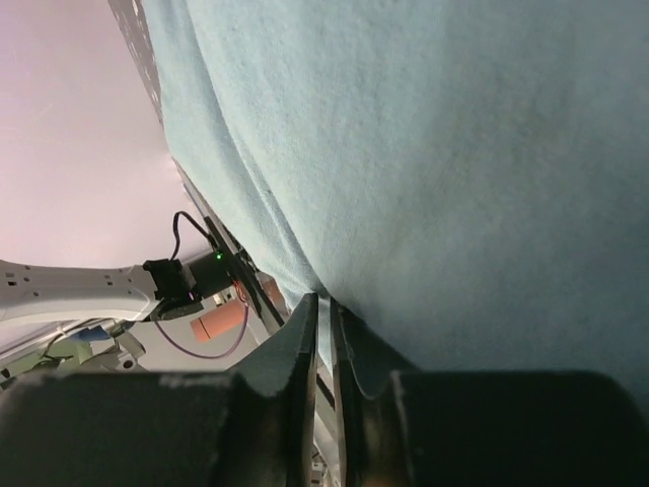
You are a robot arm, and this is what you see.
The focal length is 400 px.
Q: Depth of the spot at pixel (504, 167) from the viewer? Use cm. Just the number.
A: 7.3
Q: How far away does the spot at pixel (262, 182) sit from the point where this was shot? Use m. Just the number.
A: 0.156
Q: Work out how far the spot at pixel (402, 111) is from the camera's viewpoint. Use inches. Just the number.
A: 3.4
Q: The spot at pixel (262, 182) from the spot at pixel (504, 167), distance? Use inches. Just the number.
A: 4.0
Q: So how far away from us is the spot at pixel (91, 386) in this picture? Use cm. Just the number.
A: 3.3
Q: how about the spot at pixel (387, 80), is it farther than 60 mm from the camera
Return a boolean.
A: true
